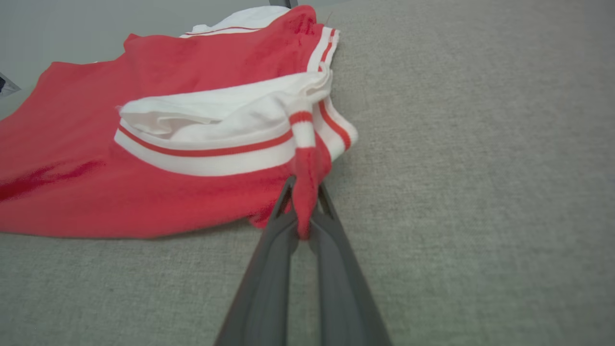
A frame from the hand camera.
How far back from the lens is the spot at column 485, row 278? ~8.6 centimetres.
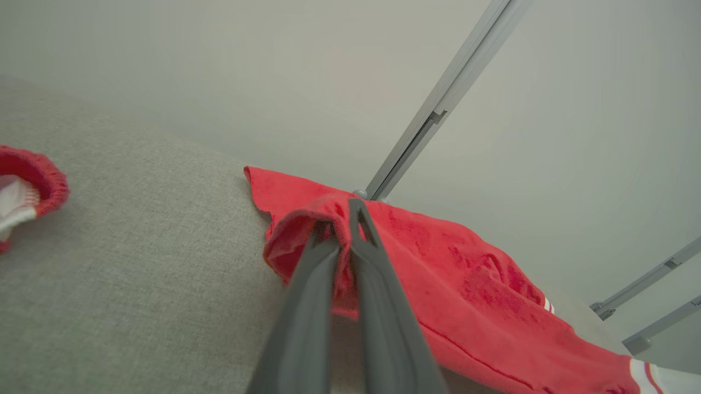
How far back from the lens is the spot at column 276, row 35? ~48.9 centimetres.
